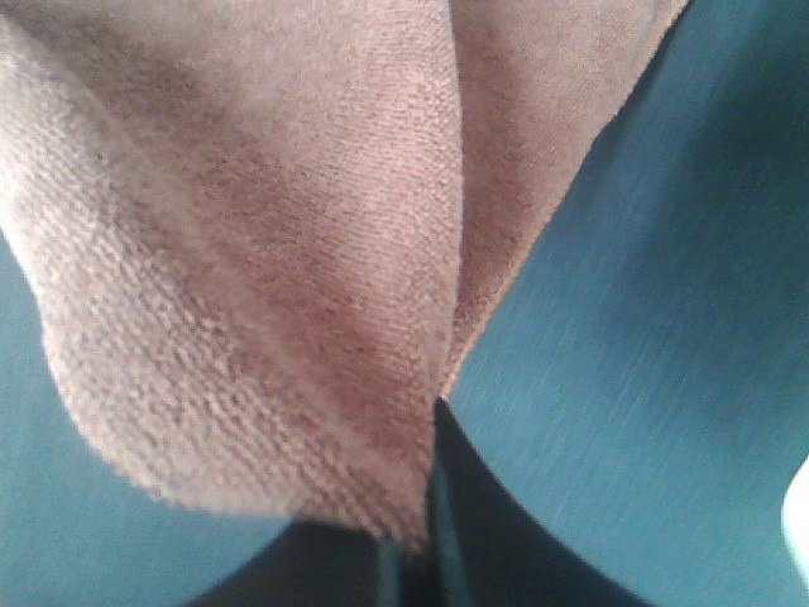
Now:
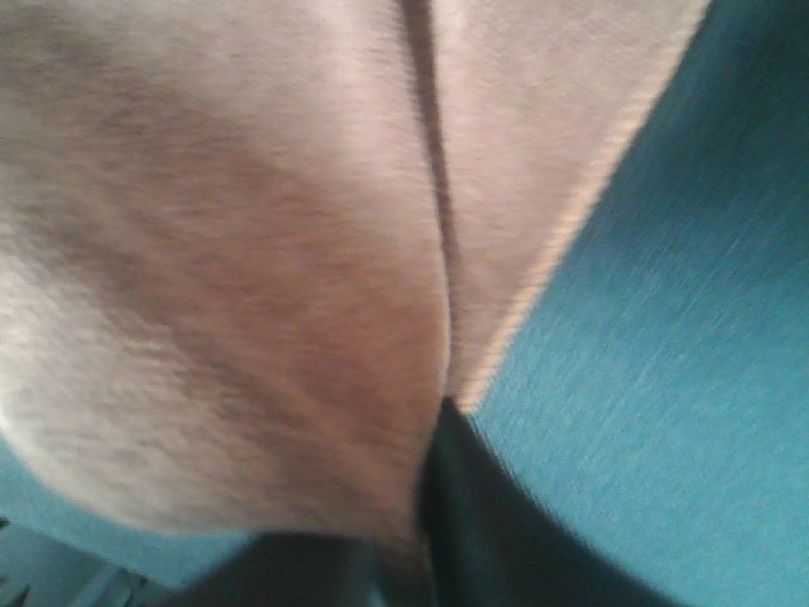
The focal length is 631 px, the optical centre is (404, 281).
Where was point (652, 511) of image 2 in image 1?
out of view
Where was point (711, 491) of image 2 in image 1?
out of view
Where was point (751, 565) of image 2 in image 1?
out of view
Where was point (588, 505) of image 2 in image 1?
out of view
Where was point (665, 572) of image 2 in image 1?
out of view
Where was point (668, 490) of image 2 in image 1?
out of view
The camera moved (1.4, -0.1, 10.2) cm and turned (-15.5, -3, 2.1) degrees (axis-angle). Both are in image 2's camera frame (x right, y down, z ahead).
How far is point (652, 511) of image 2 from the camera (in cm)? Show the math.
Match in image 1: out of view, so can't triangulate
Estimated depth ≈ 22.2 cm
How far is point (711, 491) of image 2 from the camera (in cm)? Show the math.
Match in image 1: out of view, so can't triangulate
Estimated depth ≈ 21.3 cm
